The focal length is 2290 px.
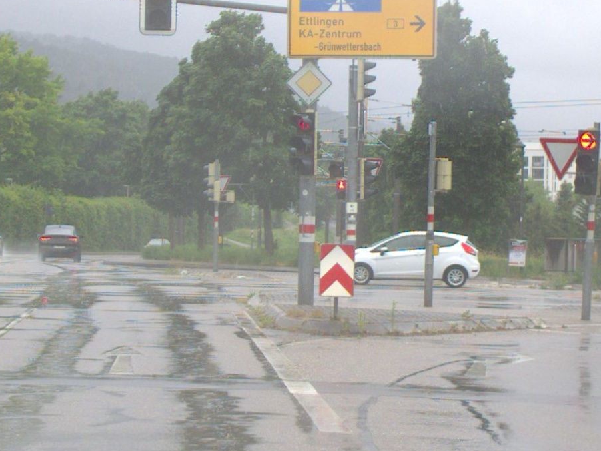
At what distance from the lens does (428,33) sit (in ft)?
131

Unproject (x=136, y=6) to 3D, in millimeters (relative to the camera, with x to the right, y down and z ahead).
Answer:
(-2871, -3817, 40013)

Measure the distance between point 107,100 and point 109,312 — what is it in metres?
3.70

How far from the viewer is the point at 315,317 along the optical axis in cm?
3304

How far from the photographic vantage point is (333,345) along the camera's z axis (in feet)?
93.0

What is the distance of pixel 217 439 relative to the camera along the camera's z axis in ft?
108

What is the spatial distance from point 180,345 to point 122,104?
4342 mm

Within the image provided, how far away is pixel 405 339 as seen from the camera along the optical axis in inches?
1227

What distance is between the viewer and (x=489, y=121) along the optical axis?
7868cm

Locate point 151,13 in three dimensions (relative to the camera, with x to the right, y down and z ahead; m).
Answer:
(-2.61, -3.68, 40.01)

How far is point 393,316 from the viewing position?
108ft

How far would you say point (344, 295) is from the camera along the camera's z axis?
33084mm

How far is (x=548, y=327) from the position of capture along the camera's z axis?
36517mm

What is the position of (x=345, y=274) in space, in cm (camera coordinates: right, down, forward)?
(64, 70, 3299)
